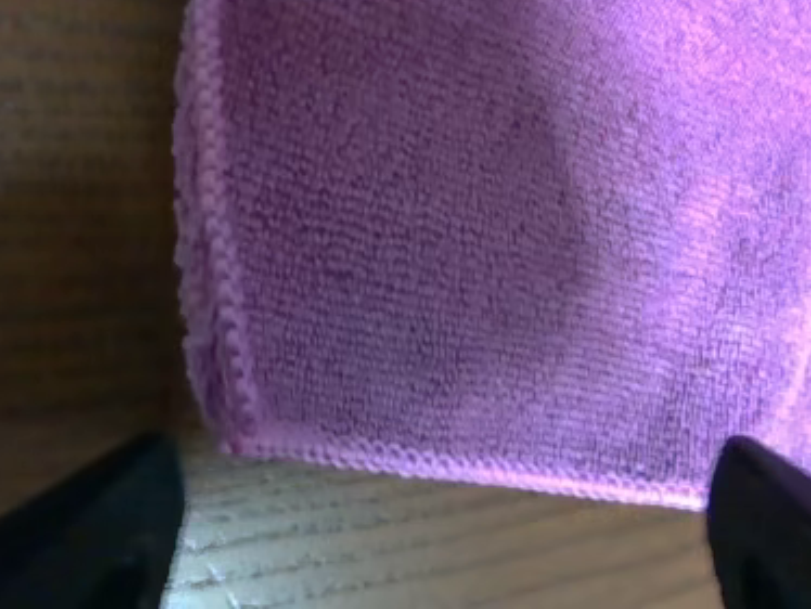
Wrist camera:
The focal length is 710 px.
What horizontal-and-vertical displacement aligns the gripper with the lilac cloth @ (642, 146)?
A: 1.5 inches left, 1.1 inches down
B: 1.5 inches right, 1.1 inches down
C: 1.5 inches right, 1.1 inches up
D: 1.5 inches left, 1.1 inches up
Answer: C
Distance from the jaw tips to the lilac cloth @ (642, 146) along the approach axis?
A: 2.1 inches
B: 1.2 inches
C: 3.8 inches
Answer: A
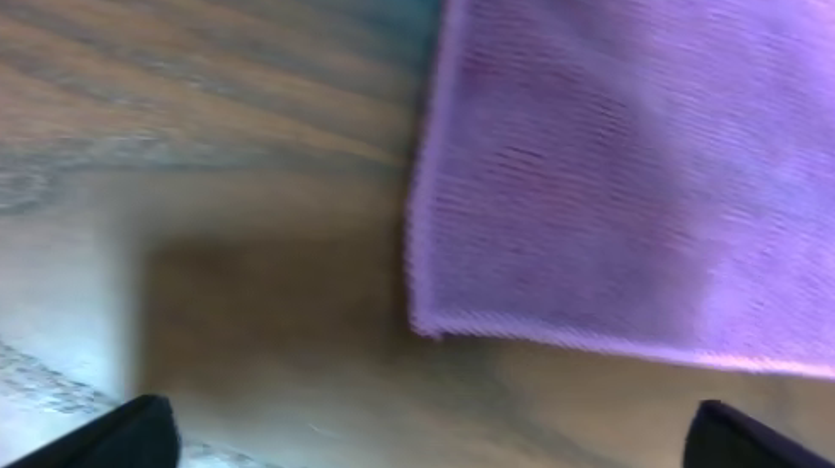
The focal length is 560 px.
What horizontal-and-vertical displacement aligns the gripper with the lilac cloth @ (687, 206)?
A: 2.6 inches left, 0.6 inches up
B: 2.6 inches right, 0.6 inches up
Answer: B
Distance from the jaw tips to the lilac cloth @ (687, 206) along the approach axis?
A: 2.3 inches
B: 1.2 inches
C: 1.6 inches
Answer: A
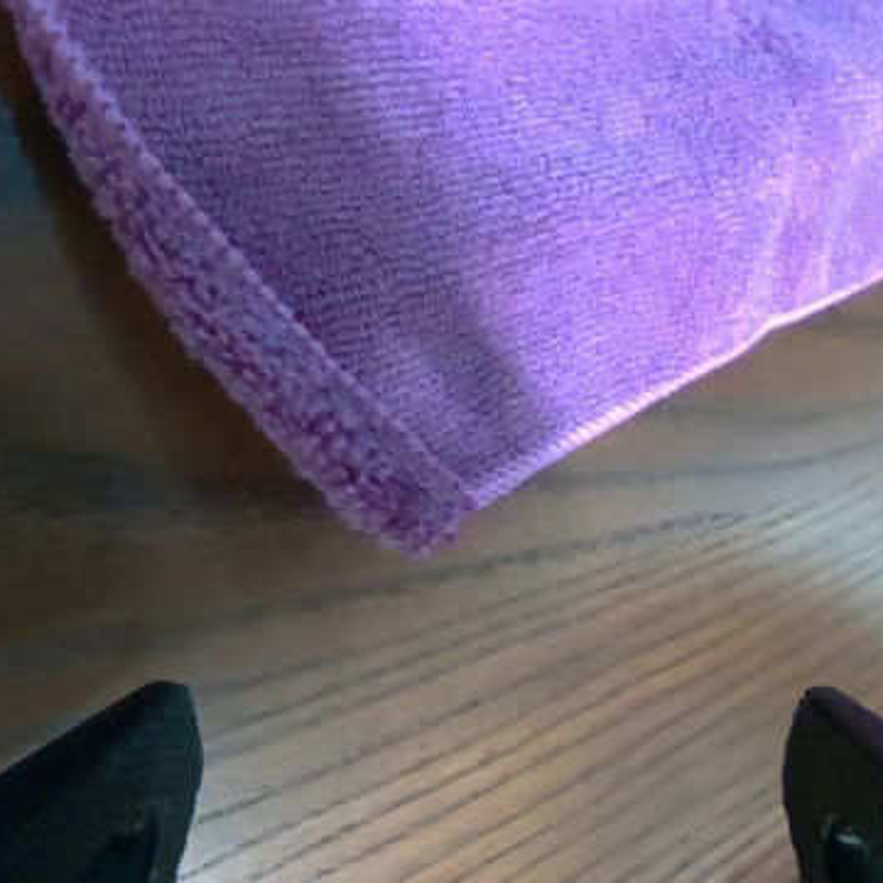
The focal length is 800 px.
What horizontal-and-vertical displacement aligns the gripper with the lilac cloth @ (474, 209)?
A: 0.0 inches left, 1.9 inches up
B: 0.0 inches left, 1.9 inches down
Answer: A
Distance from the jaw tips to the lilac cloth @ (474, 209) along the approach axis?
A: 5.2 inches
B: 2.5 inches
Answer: B
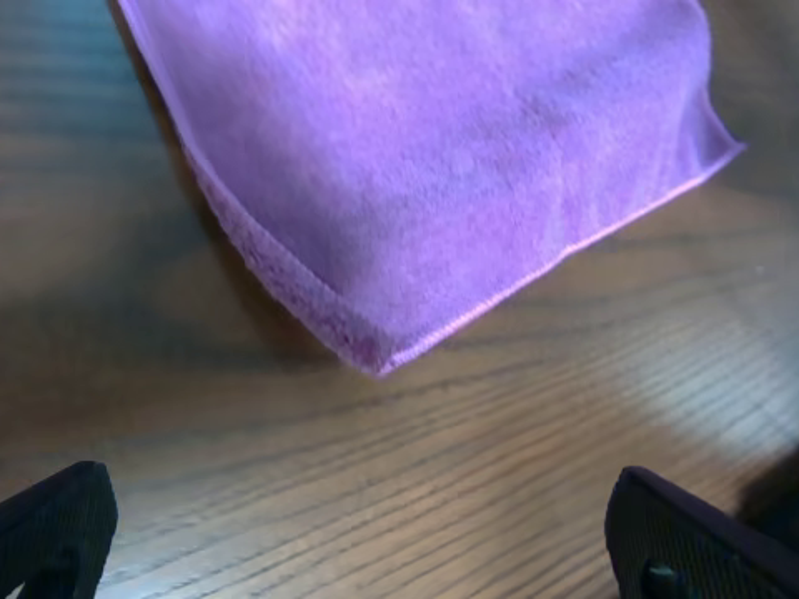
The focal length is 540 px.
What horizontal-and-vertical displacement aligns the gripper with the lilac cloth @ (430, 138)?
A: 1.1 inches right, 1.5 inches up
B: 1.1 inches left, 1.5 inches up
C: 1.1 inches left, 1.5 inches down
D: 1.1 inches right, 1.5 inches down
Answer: A
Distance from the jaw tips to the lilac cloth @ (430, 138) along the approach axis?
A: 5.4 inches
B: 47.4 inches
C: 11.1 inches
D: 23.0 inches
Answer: A
